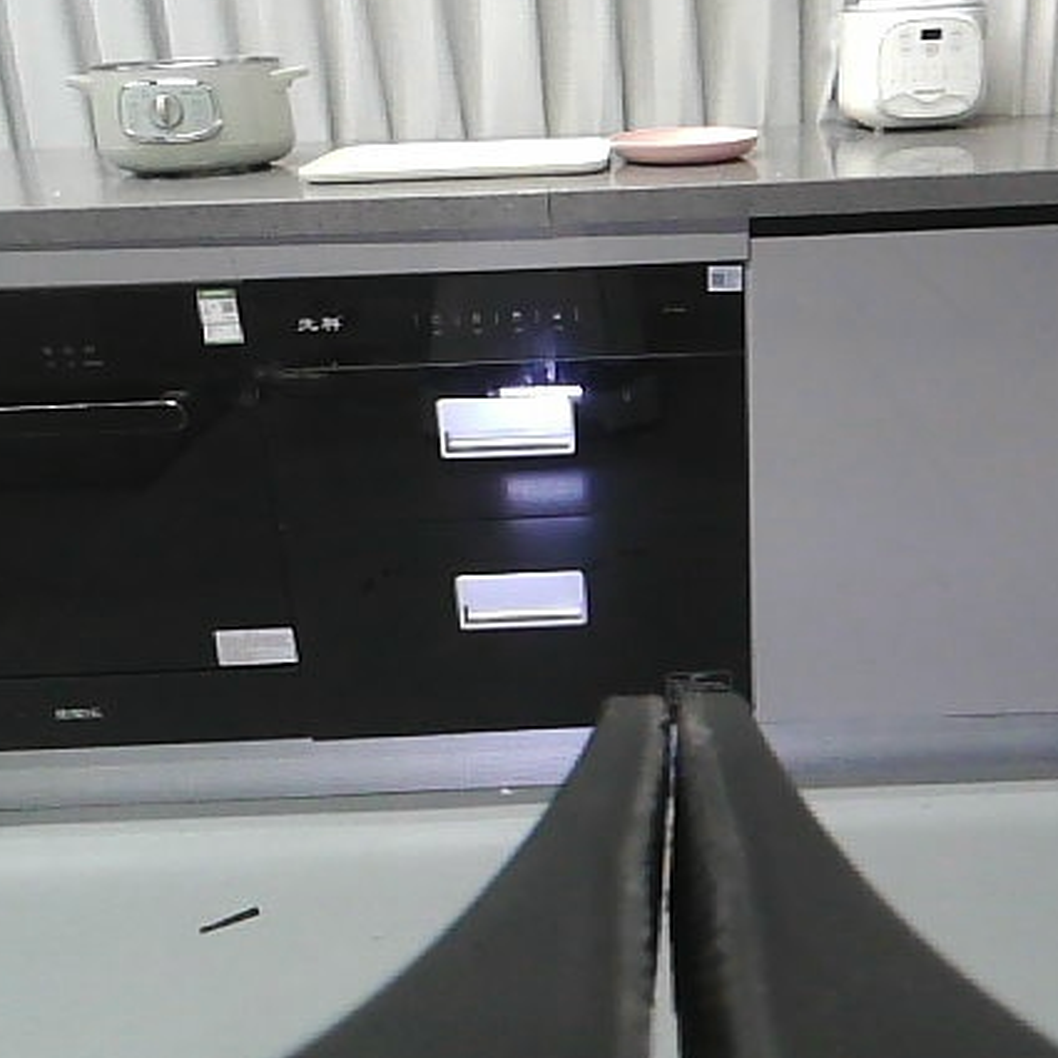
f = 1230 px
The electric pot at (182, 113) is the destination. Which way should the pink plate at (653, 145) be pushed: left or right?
left
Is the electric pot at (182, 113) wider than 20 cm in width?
no
